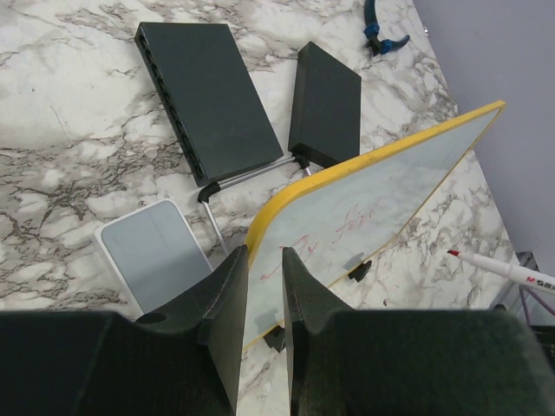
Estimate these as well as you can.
> I'm trying to figure out if the spot at pixel [503, 267] or the spot at pixel [310, 129] is closer to the camera. Which?
The spot at pixel [503, 267]
> I'm trying to figure out if the spot at pixel [446, 301] or the spot at pixel [166, 75] is closer to the camera. Which?
The spot at pixel [166, 75]
> I'm trying to figure out if the spot at pixel [447, 105] or the spot at pixel [256, 151] is closer to the camera. Which?
The spot at pixel [256, 151]
> Are the camera and the spot at pixel [225, 120] separated by more than 31 inches?
No
> Report the point-to-point distance between the spot at pixel [503, 267] and the spot at pixel [310, 129]. Report lengths in inches.
Roughly 10.3 inches
> How far is it from the spot at pixel [225, 120] over to the spot at pixel [446, 301] (inches)?
Roughly 17.3 inches
